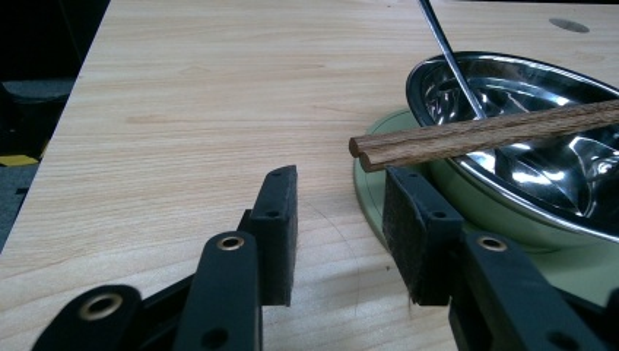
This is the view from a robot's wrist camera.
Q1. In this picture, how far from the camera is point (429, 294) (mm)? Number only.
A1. 79

